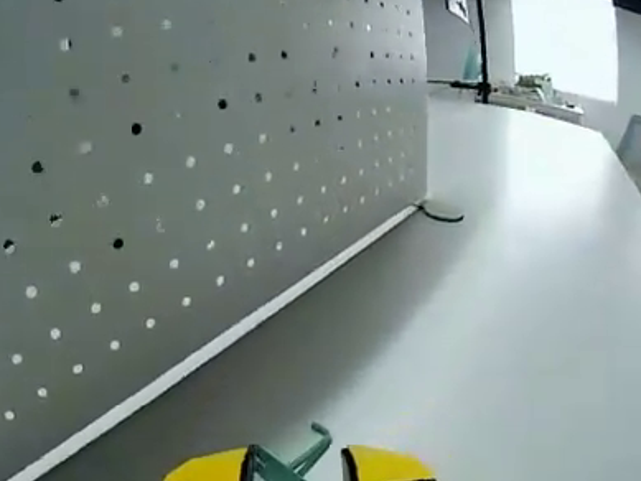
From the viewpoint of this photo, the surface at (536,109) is two hundred fifty-nine centimetres away.
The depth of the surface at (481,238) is thirty-four centimetres.
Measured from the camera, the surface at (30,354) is twelve centimetres away.
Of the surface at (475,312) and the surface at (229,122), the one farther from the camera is the surface at (475,312).
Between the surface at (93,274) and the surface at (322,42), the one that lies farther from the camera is the surface at (322,42).
